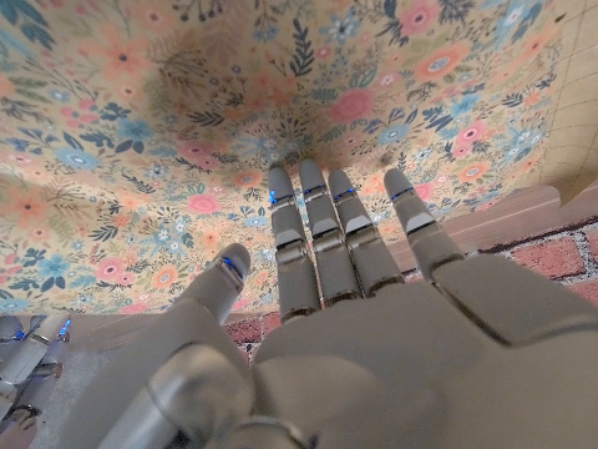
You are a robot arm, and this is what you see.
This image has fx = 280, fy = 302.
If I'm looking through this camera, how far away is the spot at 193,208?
16.5 centimeters.
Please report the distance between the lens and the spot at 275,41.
10.8 centimeters.
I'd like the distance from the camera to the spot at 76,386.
78.3 centimeters.
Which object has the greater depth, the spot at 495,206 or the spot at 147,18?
The spot at 495,206.
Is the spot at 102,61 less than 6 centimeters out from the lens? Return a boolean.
False
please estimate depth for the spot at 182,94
11.5 centimeters.
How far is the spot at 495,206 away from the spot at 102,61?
38.0 centimeters.
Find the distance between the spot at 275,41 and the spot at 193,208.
9.6 centimeters.
